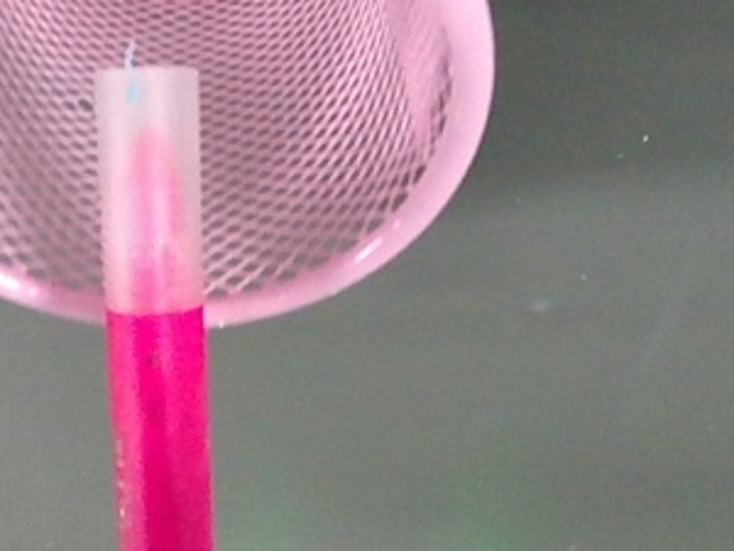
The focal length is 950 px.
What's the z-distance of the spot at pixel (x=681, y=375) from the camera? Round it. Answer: 0.36 meters.
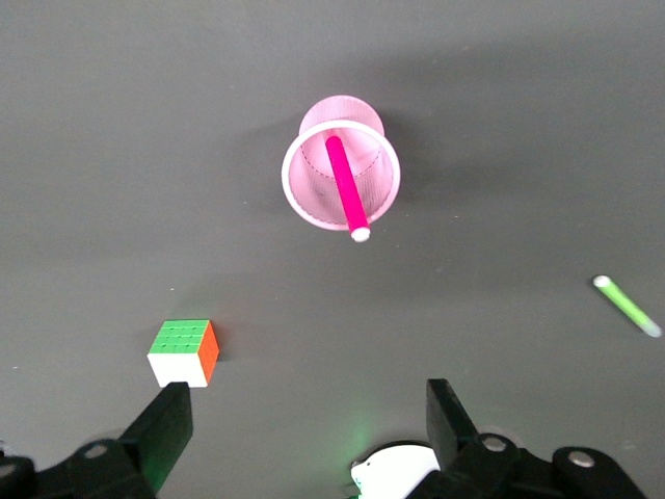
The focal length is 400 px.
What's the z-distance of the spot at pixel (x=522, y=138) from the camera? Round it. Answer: 0.39 meters.
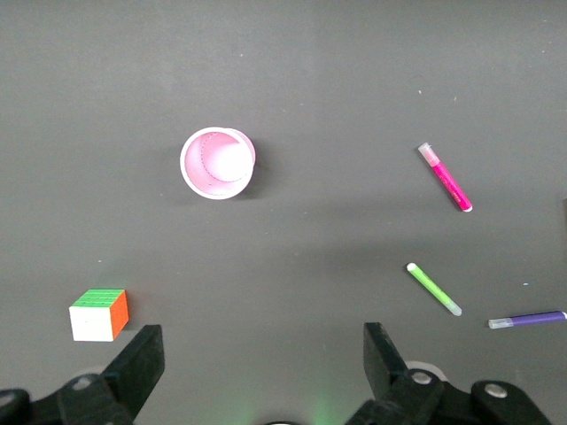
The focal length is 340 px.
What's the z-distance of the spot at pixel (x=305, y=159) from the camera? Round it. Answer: 0.53 meters.
